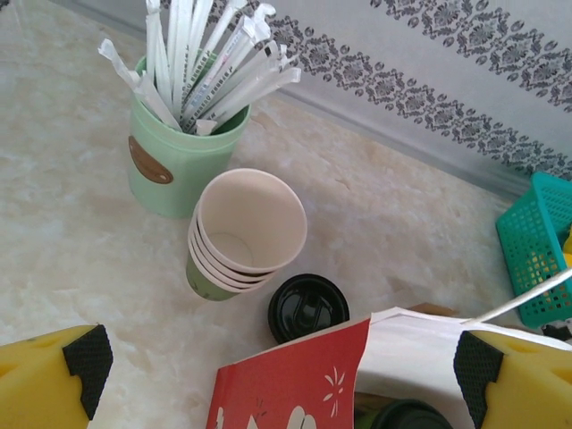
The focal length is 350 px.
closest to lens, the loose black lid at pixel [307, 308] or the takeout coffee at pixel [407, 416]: the takeout coffee
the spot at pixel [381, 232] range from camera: 523 millimetres
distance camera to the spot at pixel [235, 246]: 371 millimetres
